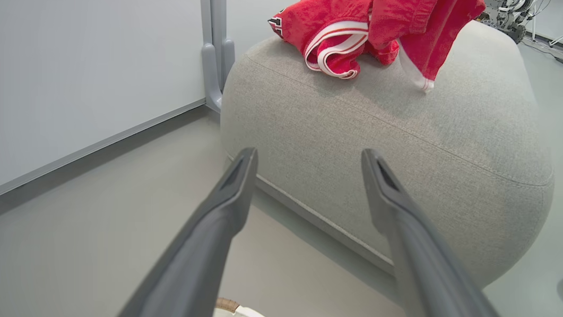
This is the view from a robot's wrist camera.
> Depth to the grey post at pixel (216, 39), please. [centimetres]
70.0
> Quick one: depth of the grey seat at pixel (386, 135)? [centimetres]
34.3
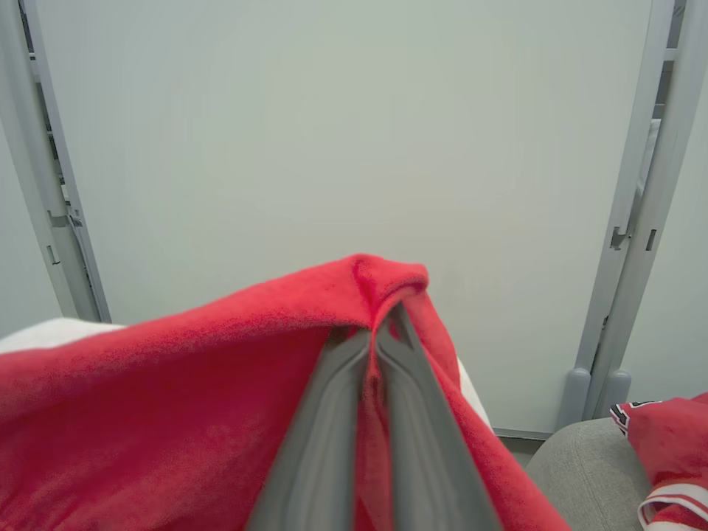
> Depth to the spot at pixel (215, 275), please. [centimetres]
71.2
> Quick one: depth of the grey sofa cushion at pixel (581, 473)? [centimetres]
35.0
